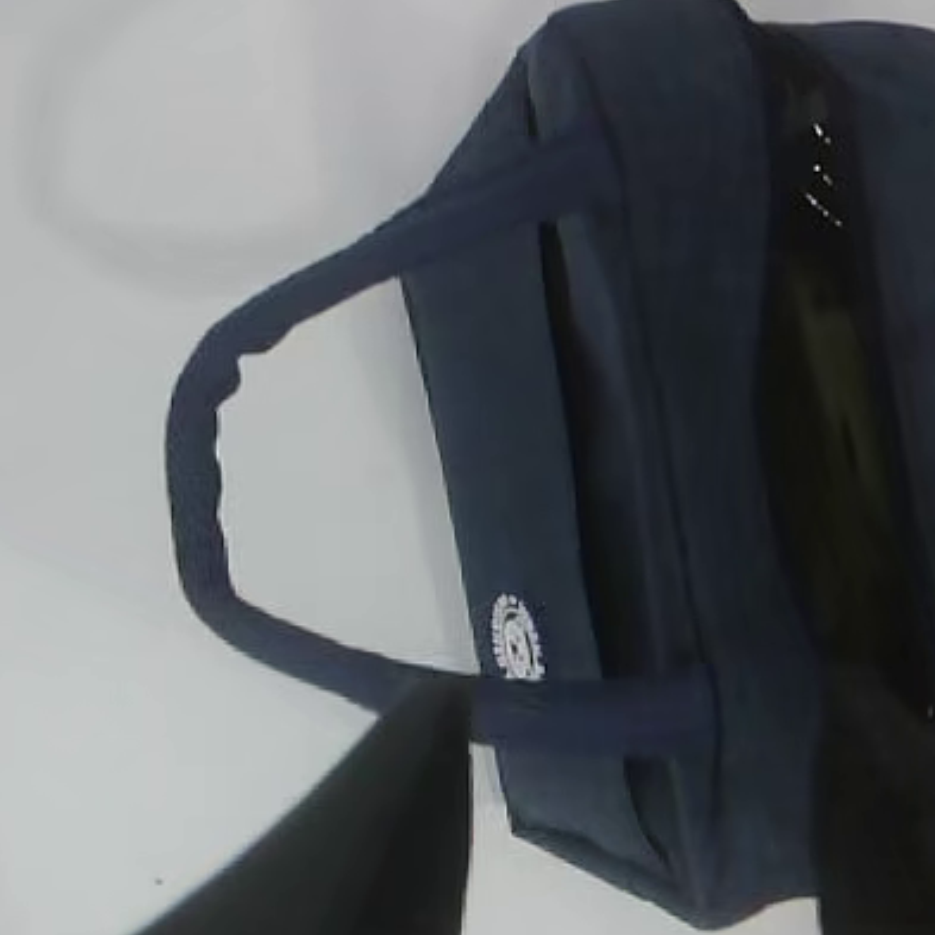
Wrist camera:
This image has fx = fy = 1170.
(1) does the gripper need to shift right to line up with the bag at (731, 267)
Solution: Yes
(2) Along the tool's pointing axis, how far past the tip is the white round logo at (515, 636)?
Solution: Ignoring sideways offset, the white round logo at (515, 636) is ahead of the fingertips along the gripper's axis by 8.1 inches.
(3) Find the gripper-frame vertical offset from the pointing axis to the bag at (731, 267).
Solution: In the gripper's frame, the bag at (731, 267) sits relative to its pointing line, up or down, at 0.8 inches up.
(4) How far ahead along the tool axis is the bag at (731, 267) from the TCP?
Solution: The axial distance from the jaws to the bag at (731, 267) is 6.1 inches.
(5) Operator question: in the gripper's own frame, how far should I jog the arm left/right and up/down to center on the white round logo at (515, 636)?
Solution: Aligning the claw with the white round logo at (515, 636) in the tool frame takes 1.4 inches left and 4.0 inches down.
